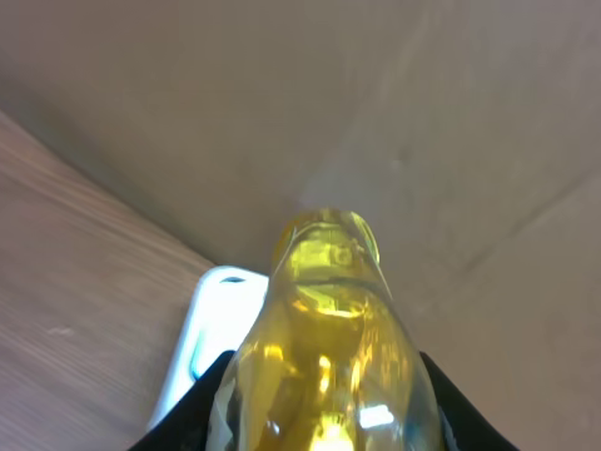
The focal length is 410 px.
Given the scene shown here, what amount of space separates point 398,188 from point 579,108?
0.404 ft

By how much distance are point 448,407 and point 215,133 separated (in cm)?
31.6

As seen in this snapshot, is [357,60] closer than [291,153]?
Yes

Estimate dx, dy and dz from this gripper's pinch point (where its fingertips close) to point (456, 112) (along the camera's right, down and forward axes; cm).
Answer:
(8.9, -10.5, 15.0)

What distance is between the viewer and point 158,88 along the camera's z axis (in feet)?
1.142

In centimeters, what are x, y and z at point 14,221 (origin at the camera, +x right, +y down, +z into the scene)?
(-25.3, -0.4, 38.1)

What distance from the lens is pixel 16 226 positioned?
38.0cm

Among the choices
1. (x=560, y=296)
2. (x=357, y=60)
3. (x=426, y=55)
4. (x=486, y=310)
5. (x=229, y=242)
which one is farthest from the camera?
(x=229, y=242)

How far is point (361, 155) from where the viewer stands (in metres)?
0.294

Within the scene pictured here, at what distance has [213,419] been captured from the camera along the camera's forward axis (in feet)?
0.231

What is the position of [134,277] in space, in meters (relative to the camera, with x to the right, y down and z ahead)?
(-0.153, 0.048, 0.391)

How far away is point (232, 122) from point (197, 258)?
0.525 ft

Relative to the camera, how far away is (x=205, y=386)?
2.99 inches

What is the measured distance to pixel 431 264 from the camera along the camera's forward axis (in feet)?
1.060

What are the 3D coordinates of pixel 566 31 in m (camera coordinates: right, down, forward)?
(0.138, -0.101, 0.197)

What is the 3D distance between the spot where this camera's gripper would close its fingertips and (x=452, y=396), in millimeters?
32

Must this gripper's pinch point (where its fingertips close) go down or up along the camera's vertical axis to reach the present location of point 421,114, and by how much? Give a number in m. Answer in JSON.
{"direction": "up", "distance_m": 0.106}

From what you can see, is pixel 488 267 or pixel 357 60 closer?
pixel 357 60

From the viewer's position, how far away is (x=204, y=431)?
6.6 cm

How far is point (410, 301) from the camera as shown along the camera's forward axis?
1.171 ft

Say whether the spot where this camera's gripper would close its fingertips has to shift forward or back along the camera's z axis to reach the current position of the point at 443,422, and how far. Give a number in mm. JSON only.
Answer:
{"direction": "back", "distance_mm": 33}

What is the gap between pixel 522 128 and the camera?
23.3cm

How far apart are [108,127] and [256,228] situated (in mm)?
172

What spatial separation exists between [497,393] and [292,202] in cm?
27.1

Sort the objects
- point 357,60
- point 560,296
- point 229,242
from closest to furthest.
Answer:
point 357,60, point 560,296, point 229,242

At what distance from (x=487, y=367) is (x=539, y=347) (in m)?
0.055

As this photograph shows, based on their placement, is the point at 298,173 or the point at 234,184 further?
the point at 234,184
